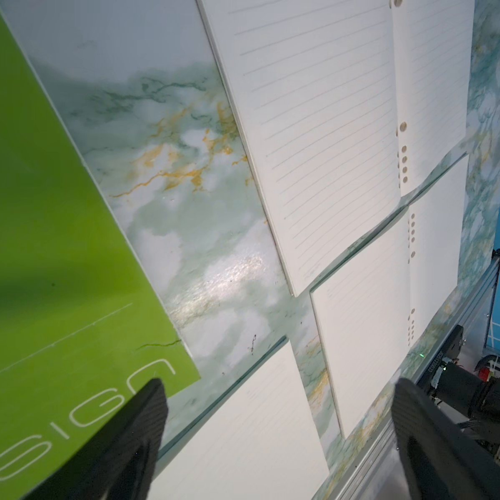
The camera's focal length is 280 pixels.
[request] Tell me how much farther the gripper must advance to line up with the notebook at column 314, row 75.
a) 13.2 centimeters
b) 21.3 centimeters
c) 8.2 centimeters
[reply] a
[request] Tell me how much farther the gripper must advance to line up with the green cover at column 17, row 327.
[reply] 1.6 centimeters
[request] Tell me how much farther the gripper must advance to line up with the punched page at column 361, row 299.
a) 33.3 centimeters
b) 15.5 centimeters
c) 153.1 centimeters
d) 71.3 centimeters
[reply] b
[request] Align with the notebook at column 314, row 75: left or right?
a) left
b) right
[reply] b
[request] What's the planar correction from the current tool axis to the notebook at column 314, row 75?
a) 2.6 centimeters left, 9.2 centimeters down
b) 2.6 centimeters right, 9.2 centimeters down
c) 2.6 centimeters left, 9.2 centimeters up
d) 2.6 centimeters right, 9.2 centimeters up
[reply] d
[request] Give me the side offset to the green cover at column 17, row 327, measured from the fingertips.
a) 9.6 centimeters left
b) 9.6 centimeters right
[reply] a
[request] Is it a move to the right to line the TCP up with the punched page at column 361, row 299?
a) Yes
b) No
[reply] a
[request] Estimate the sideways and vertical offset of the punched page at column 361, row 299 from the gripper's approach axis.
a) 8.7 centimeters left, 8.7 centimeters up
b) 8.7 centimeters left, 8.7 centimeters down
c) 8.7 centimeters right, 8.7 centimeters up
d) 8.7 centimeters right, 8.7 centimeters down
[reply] d
